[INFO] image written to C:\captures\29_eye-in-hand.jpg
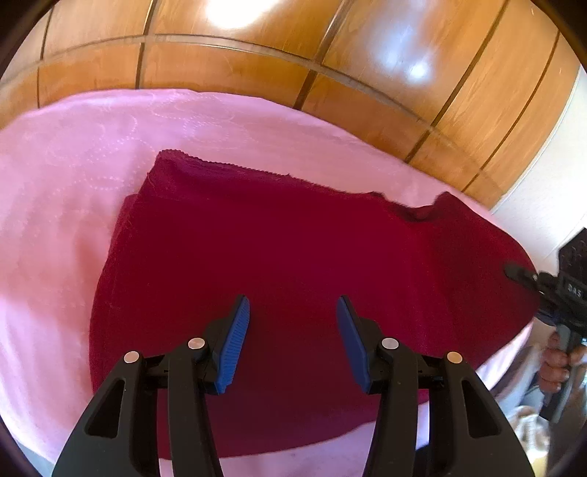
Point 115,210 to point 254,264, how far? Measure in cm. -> 15.4
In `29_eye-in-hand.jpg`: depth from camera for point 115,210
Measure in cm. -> 16.9
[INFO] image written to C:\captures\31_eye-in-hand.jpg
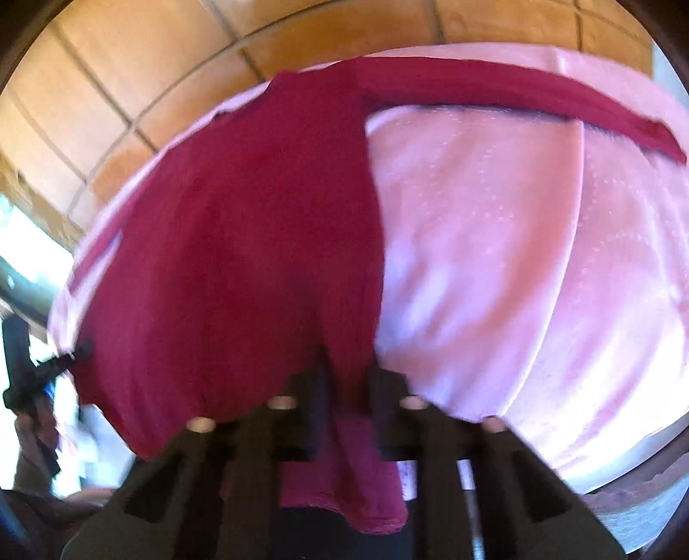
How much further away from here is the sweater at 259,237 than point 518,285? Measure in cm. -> 5.1
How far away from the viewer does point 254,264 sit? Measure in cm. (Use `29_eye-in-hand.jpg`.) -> 17.4
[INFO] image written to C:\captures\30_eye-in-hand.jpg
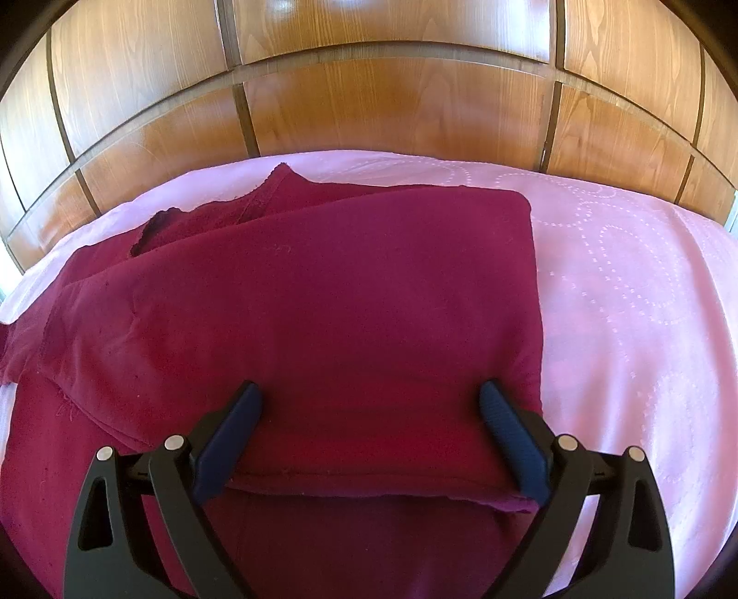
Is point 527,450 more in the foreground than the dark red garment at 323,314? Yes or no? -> Yes
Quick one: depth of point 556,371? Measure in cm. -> 11.0
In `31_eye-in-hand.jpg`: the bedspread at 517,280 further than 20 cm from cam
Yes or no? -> No
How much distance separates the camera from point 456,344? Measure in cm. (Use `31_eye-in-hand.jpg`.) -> 10.9
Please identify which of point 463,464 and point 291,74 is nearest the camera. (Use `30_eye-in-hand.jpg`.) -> point 463,464
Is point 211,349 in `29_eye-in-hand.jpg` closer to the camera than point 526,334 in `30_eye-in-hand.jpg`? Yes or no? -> Yes
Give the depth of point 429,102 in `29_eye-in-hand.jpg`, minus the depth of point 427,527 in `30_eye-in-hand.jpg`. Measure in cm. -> 37.5
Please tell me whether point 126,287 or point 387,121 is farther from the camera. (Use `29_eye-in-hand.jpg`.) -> point 387,121
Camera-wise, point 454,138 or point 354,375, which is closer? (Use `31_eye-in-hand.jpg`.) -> point 354,375
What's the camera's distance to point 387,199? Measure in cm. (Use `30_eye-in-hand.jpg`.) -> 13.9
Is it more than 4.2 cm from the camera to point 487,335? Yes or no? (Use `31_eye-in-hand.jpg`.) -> Yes
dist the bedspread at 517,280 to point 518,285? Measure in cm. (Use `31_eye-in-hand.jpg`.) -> 0.4
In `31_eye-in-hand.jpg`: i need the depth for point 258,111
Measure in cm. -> 26.5
